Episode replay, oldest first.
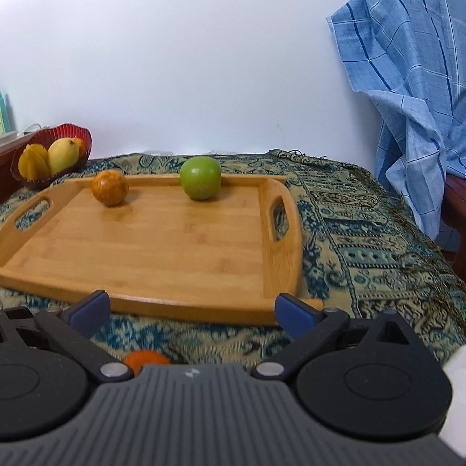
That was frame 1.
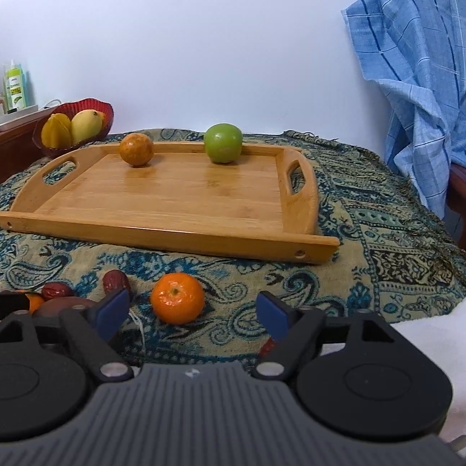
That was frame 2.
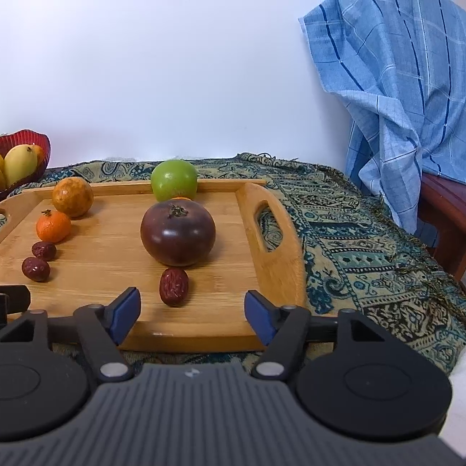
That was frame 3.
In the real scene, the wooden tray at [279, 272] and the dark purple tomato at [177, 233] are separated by 8.5 cm, point to point.
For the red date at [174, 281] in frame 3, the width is 2.2 cm.
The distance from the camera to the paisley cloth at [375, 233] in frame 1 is 28.9 cm.
